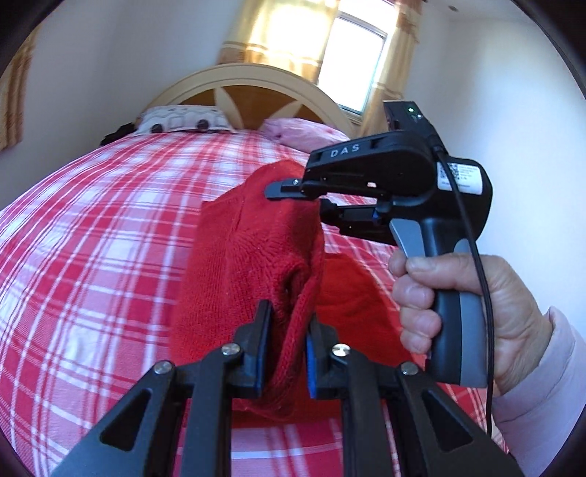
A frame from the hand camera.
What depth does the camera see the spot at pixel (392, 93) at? 139.0 centimeters.
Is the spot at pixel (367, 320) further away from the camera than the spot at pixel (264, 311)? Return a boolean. True
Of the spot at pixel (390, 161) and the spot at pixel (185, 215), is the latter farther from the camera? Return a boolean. True
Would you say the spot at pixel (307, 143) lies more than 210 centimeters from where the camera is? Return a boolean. False
